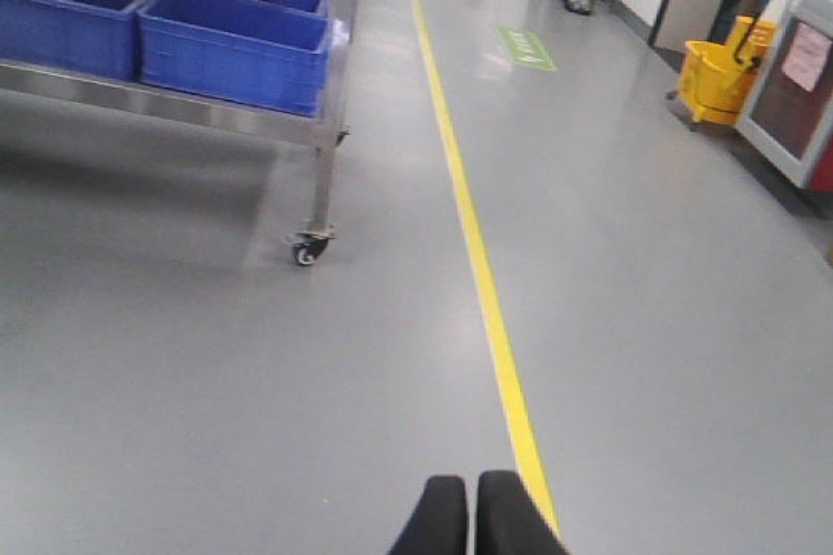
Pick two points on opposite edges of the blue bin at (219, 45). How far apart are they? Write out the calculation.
True size ≈ 41.7 cm
Edges: (141, 31), (326, 66)
Size in the image = sqrt((326 - 141)^2 + (66 - 31)^2) = 188 px
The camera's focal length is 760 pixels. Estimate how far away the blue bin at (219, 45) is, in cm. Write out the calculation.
Distance = focal length * true size / size in the image = 760 * 41.7 / 188 = 168.6 cm
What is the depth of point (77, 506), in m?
1.264
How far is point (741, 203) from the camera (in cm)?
319.0
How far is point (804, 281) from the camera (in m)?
2.690
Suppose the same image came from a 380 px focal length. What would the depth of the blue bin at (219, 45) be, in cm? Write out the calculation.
Distance = focal length * true size / size in the image = 380 * 41.7 / 188 = 84.3 cm
